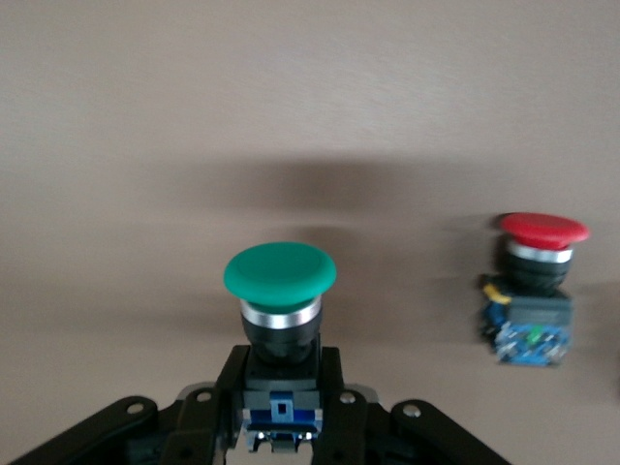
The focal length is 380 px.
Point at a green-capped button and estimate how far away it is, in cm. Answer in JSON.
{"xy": [283, 275], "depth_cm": 12.5}
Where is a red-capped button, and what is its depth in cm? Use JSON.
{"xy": [535, 230], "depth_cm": 18.6}
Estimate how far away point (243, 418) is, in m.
0.139
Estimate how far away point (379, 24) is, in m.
0.193
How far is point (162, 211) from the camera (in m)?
0.228
